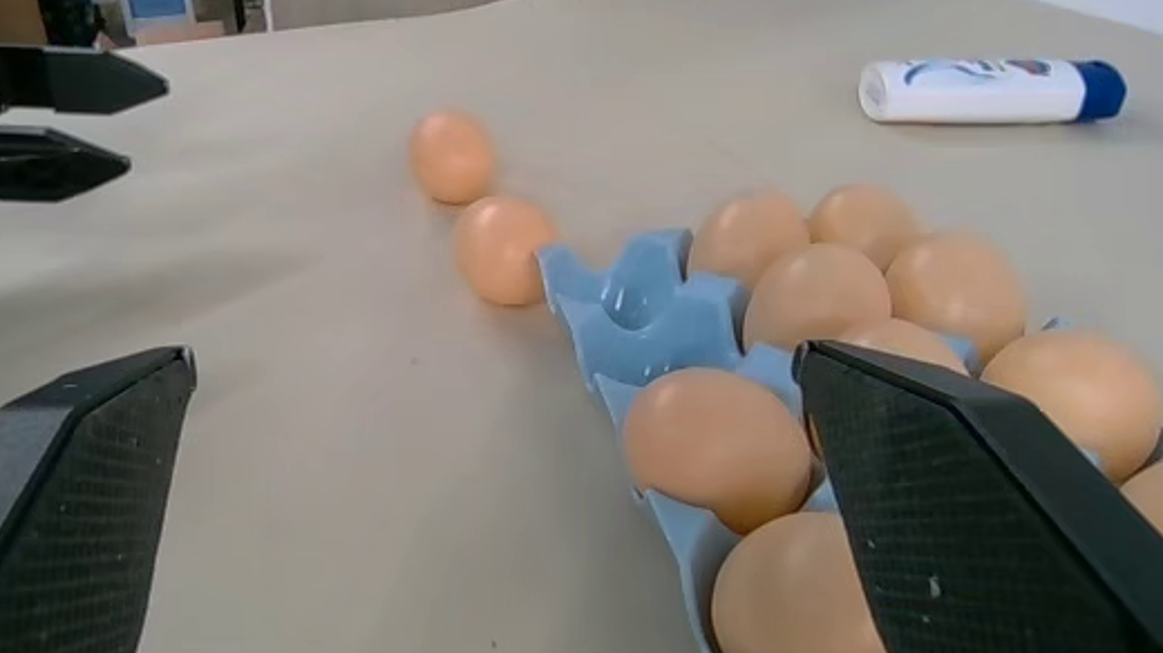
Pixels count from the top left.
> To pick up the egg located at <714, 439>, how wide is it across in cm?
4.6 cm
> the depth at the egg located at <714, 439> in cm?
21.5 cm
